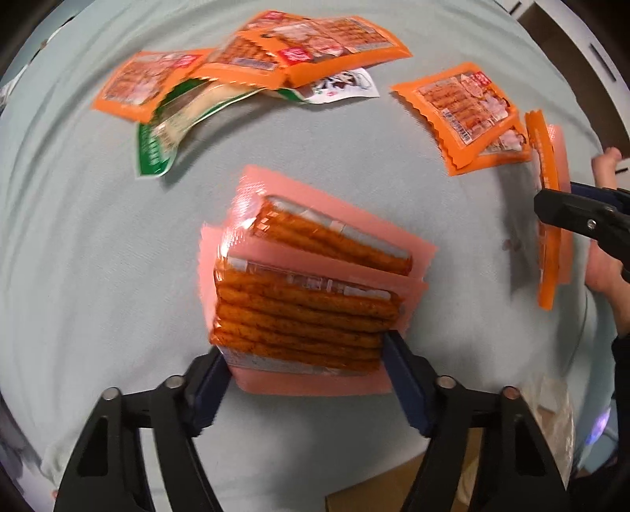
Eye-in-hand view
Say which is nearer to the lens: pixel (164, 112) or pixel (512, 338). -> pixel (164, 112)
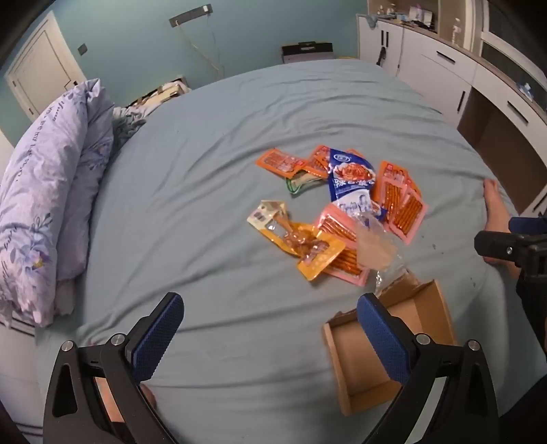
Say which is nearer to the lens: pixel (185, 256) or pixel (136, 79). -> pixel (185, 256)
